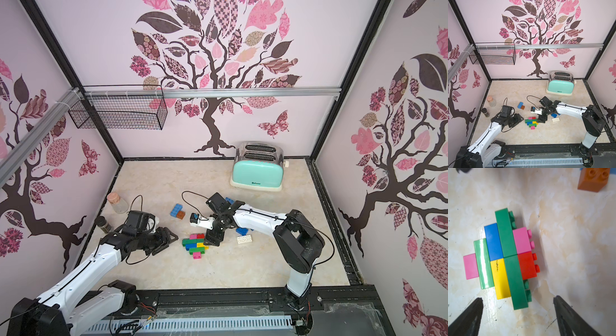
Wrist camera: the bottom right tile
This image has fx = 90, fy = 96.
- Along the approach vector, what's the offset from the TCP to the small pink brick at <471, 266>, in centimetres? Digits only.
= 4.6
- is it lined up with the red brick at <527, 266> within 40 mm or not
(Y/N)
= Y
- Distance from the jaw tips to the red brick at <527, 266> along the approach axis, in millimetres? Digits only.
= 40
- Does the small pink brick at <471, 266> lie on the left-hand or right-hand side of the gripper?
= left
